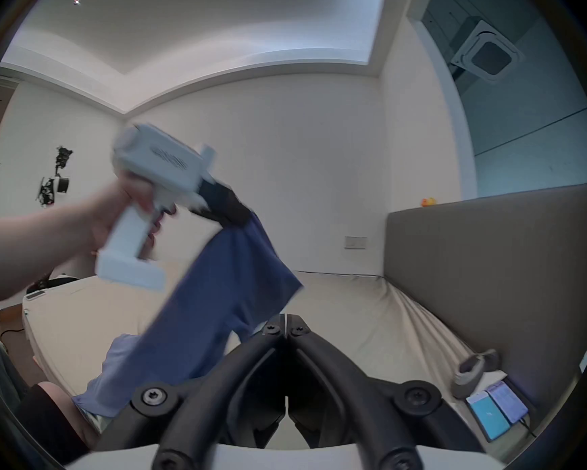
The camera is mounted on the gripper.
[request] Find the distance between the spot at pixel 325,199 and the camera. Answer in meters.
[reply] Approx. 1.483m.
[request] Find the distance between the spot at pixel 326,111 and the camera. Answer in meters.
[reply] Approx. 1.452m.
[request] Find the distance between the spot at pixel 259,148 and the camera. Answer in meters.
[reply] Approx. 1.525m.
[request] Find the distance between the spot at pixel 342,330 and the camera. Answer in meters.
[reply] Approx. 0.650m.
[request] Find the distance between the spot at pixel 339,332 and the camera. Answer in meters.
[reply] Approx. 0.635m.
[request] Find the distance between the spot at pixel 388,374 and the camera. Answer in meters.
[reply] Approx. 0.385m.
